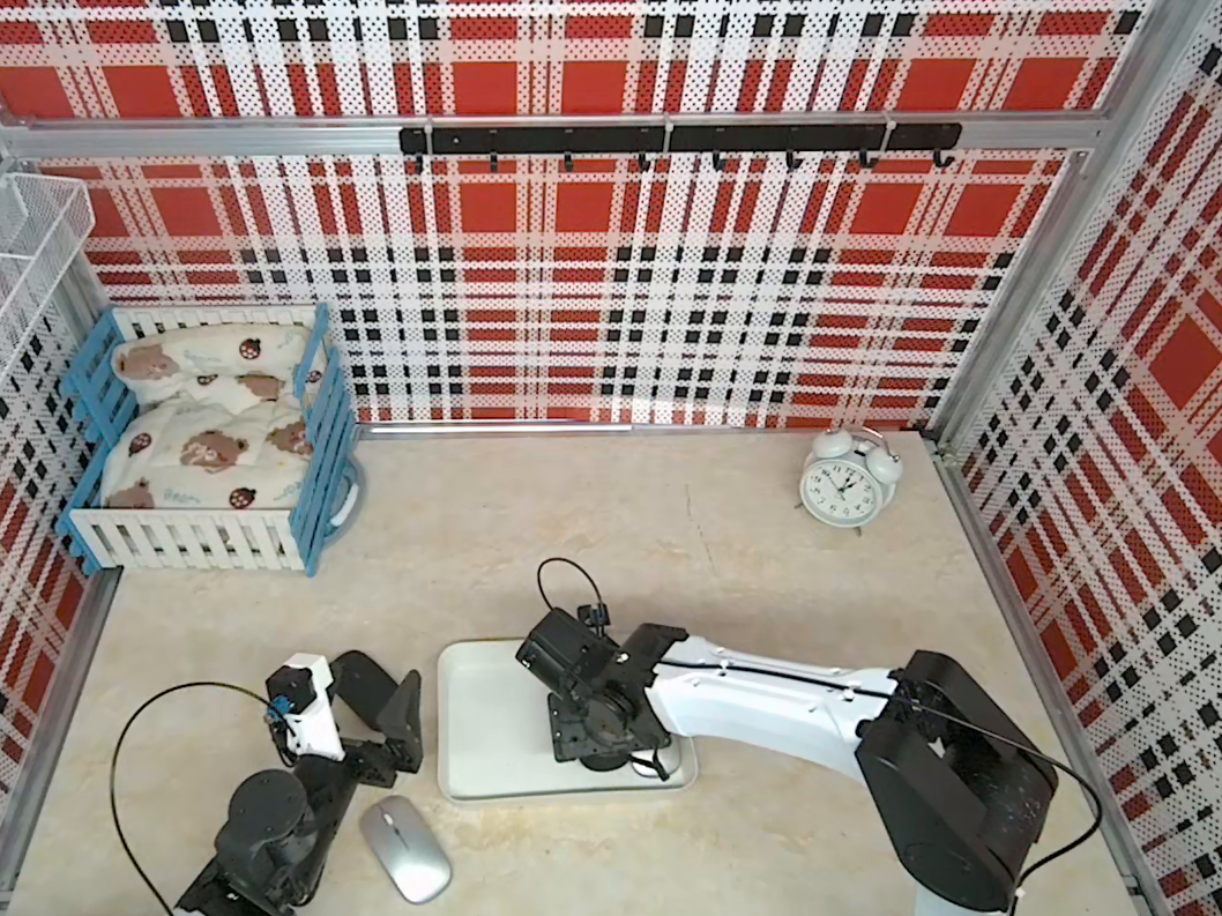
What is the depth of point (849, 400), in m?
1.24
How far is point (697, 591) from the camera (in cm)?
106.3
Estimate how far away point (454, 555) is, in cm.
110.1
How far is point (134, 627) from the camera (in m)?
1.02
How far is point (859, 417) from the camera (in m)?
1.25
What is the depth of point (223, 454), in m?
1.08
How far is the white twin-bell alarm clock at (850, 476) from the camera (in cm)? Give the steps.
Actual span ≈ 13.3 cm
Opposite edges: (832, 524), (869, 429)
Span in pixels = √((869 − 832)² + (524 − 429)²) = 102 px
Focal length ≈ 850 px
Distance = focal length × actual span / span in pixels = 850 × 13.3 / 102 = 110.8 cm
